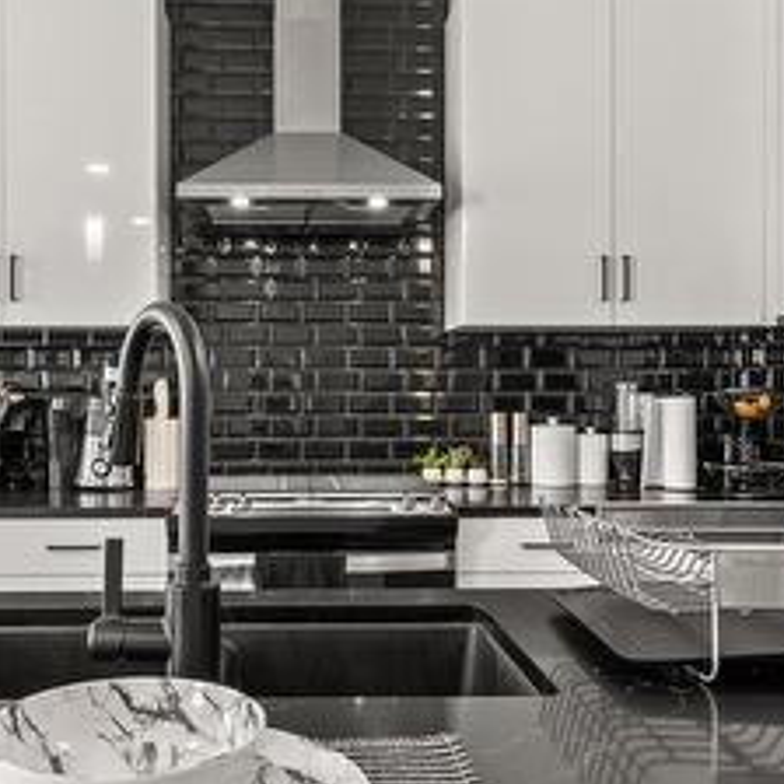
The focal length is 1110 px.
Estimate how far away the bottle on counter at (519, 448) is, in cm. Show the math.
Edges: (520, 411), (519, 485)
True size ≈ 23.5 cm
Apparent size = √((520 − 519)² + (485 − 411)²) = 74 px
Distance from the camera = focal length × true size / apparent size = 1110 × 23.5 / 74 = 352.5 cm
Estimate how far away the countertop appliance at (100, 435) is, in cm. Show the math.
Edges: (106, 365), (106, 492)
True size ≈ 39.1 cm
Apparent size = 492 − 365 = 127 px
Distance from the camera = focal length × true size / apparent size = 1110 × 39.1 / 127 = 341.7 cm
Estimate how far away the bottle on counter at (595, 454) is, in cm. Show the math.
Edges: (593, 428), (593, 488)
True size ≈ 18.5 cm
Apparent size = 488 − 428 = 60 px
Distance from the camera = focal length × true size / apparent size = 1110 × 18.5 / 60 = 342.2 cm
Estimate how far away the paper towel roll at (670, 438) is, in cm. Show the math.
Edges: (672, 394), (670, 493)
True size ≈ 29.8 cm
Apparent size = √((672 − 670)² + (493 − 394)²) = 99 px
Distance from the camera = focal length × true size / apparent size = 1110 × 29.8 / 99 = 334.1 cm
